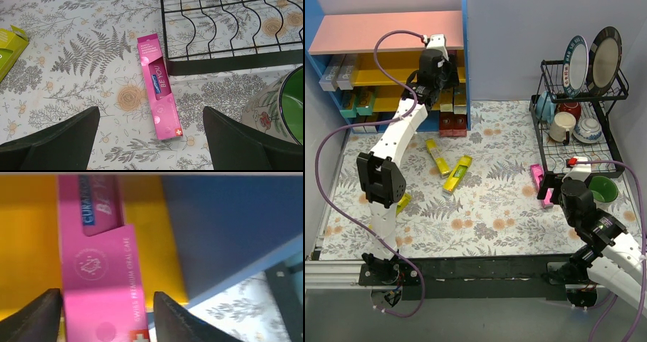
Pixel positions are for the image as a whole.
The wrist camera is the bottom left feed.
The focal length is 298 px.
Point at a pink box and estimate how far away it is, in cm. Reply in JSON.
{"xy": [100, 296], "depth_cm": 13.1}
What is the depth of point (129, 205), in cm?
18.8
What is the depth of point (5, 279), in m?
0.16
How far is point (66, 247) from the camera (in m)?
0.14
